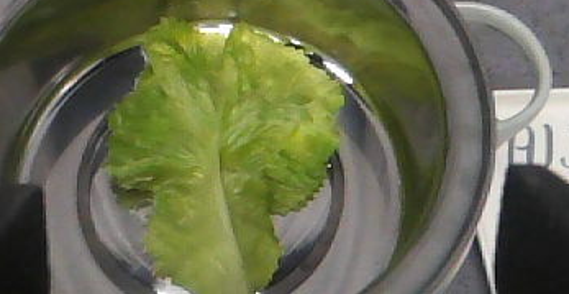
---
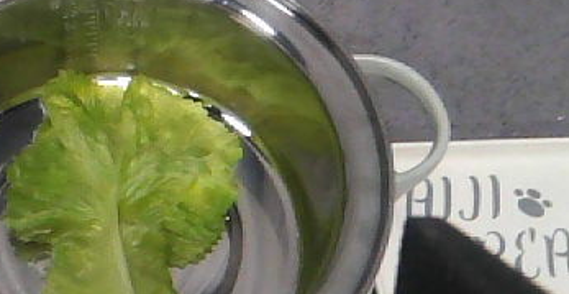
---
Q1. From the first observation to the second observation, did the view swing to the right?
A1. yes

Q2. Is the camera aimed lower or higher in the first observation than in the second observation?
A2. lower

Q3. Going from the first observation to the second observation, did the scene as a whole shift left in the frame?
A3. yes

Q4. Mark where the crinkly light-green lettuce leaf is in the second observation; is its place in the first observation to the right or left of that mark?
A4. right

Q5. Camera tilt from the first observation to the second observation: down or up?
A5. up

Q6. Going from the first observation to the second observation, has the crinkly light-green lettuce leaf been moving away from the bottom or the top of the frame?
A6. the top

